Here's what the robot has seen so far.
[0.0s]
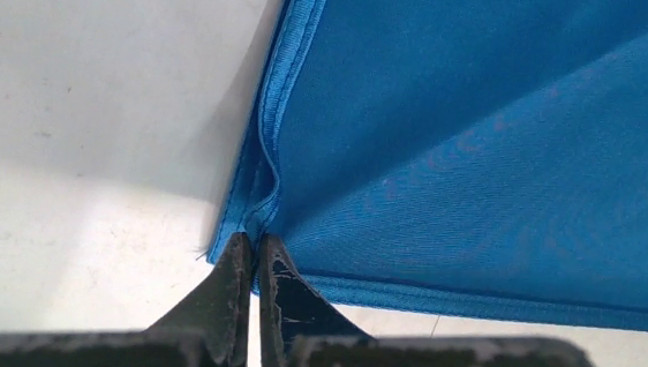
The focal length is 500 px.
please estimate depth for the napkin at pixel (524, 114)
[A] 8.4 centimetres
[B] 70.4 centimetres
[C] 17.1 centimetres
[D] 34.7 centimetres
C
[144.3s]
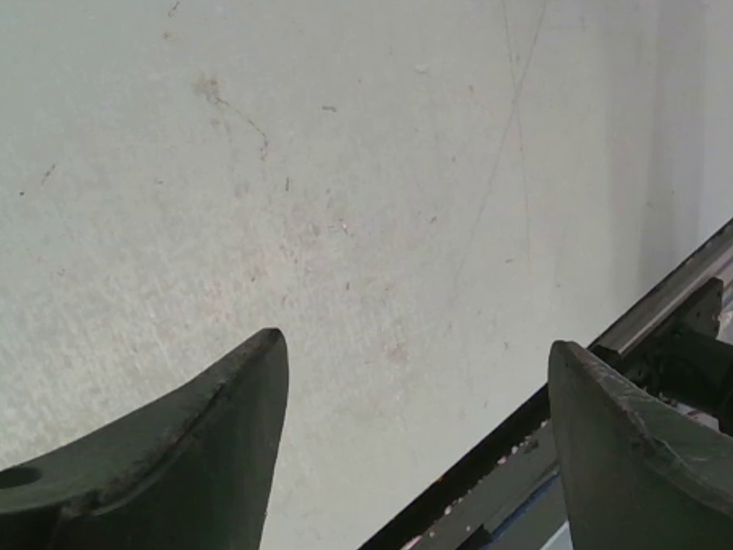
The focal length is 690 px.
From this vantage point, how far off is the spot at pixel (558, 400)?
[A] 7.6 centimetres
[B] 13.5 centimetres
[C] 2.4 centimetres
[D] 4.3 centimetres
B
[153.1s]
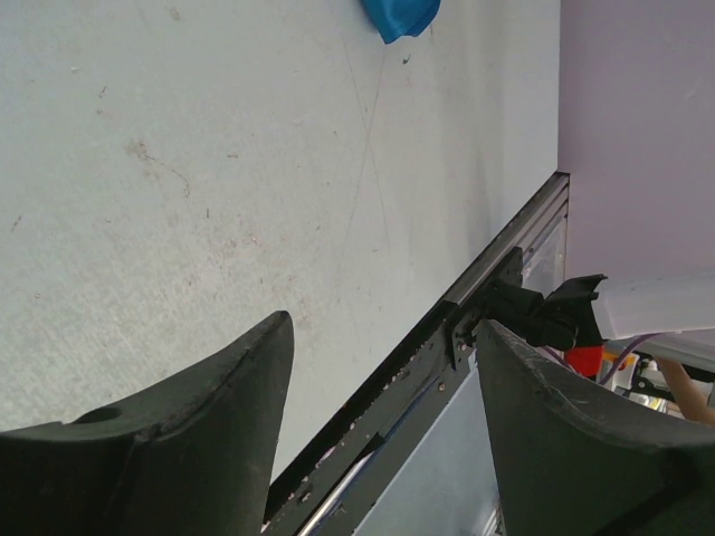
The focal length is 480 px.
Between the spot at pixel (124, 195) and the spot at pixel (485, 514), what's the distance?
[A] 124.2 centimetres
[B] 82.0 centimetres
B
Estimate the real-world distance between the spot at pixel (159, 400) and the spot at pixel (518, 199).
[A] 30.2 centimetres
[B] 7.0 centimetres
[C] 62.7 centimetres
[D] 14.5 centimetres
C
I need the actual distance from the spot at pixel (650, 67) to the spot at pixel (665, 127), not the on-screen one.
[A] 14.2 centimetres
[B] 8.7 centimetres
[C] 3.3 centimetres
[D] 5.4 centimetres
B
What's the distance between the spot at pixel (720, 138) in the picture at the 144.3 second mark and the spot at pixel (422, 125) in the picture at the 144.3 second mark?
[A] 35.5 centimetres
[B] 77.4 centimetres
A
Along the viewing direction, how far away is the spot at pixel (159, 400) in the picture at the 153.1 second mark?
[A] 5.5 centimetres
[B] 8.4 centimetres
B
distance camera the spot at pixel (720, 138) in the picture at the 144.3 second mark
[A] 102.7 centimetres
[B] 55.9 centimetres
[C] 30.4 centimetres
B
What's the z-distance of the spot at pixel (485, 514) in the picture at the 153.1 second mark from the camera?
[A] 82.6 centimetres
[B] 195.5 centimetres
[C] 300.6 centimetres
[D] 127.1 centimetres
A
